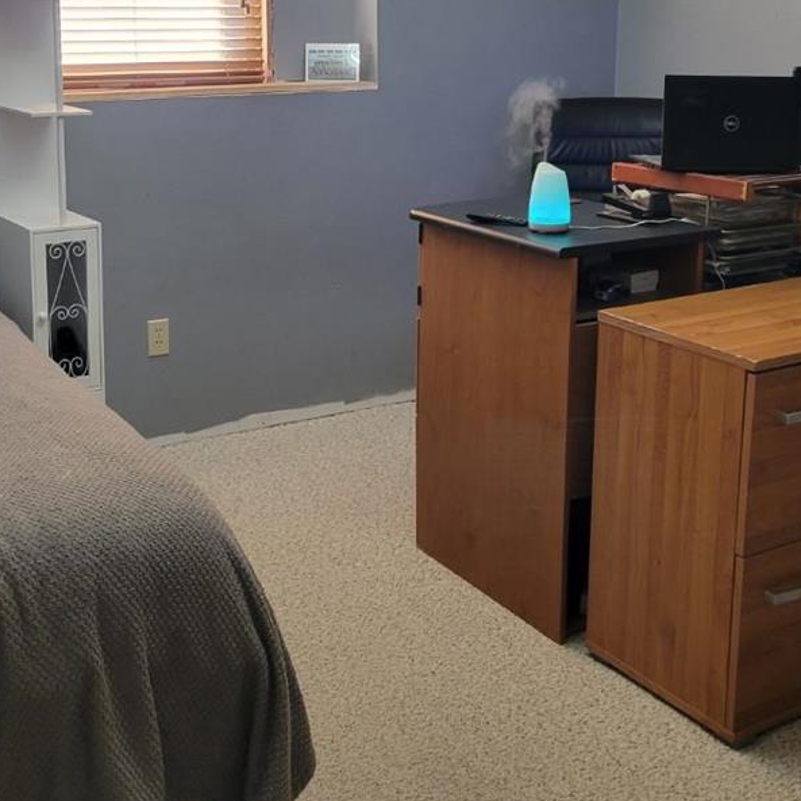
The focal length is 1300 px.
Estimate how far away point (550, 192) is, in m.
2.911
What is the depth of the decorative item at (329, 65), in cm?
431.2
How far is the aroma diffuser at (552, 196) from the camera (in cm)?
296.1
